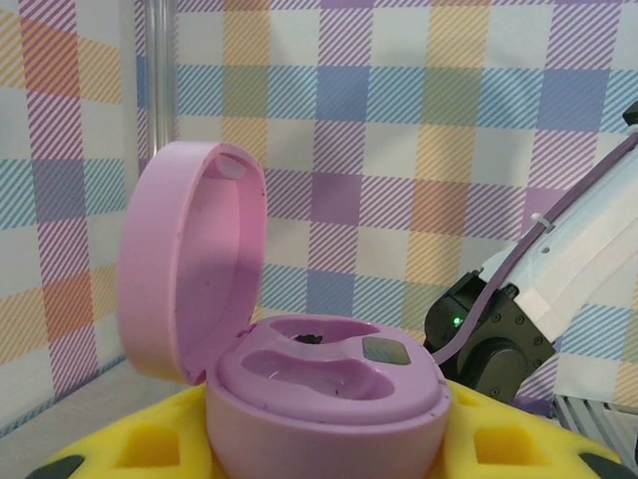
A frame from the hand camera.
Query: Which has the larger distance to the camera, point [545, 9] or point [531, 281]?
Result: point [545, 9]
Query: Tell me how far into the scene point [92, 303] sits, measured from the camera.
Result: 71.3 cm
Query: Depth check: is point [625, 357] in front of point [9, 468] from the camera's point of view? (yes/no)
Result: no
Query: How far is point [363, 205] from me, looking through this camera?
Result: 75.2 cm
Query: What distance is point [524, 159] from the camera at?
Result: 67.0 cm
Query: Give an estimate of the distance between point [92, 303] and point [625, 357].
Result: 86.4 cm
